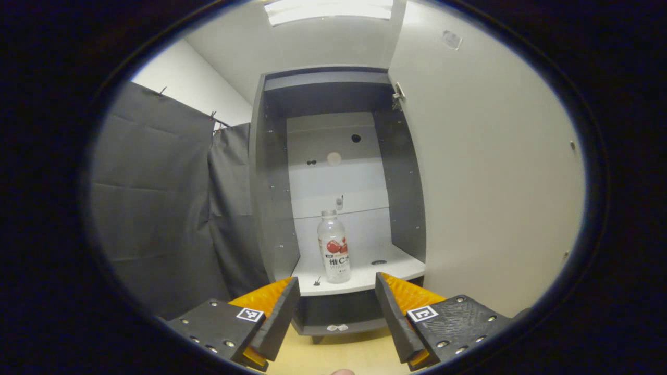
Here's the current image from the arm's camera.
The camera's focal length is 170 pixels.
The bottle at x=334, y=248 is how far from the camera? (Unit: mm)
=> 335
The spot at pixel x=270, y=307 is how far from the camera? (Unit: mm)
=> 78
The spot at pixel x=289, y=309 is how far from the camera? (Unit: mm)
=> 91
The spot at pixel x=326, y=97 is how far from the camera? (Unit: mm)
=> 416
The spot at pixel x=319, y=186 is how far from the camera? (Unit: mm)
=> 589
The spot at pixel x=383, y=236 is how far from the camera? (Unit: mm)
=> 581
